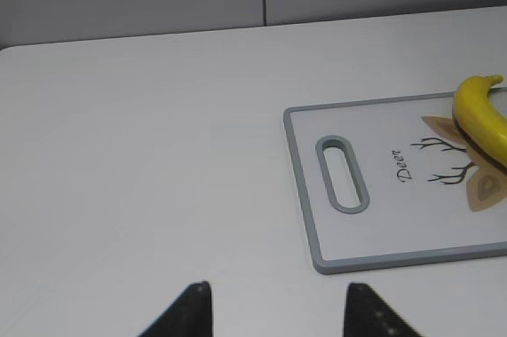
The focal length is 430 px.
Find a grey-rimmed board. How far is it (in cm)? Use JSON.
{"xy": [438, 204], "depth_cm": 42.4}
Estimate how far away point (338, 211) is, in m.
0.42
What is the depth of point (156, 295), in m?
0.37
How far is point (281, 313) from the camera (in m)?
0.36
